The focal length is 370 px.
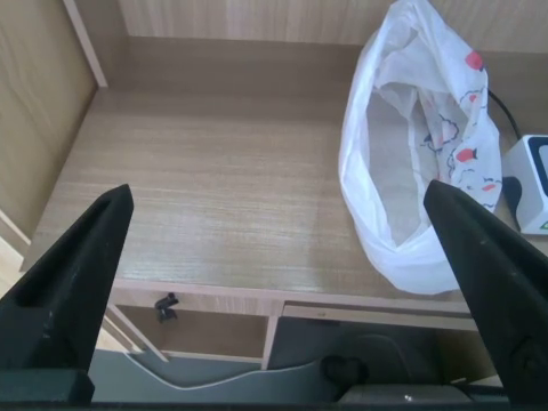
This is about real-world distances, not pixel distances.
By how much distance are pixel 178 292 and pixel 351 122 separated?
0.29 m

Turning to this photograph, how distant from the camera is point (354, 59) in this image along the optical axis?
0.68 m

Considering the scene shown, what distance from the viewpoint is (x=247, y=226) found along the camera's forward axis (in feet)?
1.56

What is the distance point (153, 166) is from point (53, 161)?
0.480 ft

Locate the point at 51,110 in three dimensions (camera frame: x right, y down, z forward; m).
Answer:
(-0.308, -0.132, 0.500)

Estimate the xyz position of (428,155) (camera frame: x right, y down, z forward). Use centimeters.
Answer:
(21.7, -6.9, 55.8)

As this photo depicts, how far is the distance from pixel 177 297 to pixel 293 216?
0.18 metres

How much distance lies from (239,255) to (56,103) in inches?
13.36

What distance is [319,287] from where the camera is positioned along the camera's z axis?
1.441 ft

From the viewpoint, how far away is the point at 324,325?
1.14 metres

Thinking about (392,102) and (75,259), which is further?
(392,102)

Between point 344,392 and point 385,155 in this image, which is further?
point 344,392

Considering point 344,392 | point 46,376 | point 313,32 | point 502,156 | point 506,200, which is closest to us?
point 46,376

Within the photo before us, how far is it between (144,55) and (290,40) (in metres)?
0.26

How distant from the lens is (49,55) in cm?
48.2

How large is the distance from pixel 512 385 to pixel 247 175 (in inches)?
17.68

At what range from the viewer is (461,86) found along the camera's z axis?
0.53 meters

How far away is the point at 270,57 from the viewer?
671 millimetres

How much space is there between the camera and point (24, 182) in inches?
18.15

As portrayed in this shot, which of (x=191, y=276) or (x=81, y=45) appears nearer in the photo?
(x=191, y=276)

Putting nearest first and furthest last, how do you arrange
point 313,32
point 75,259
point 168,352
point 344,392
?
point 75,259 < point 313,32 < point 168,352 < point 344,392

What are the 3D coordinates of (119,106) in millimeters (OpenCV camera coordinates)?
(-245, -155, 579)

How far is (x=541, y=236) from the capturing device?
0.50m
